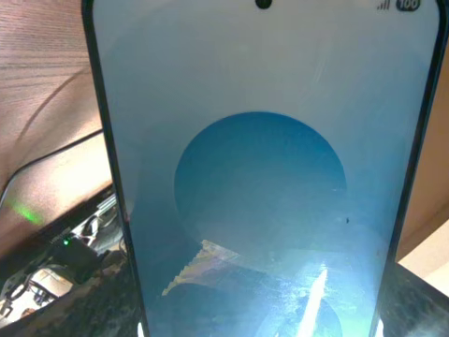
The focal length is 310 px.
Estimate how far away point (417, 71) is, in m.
0.067
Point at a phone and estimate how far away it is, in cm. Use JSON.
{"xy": [265, 94], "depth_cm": 7.2}
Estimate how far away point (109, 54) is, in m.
0.069
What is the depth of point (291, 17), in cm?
6.5
